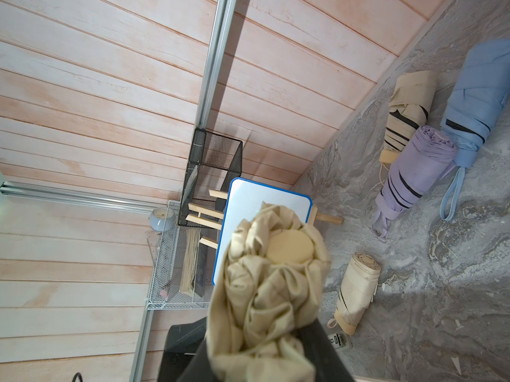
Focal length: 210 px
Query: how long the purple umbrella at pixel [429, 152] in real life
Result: ~218 mm
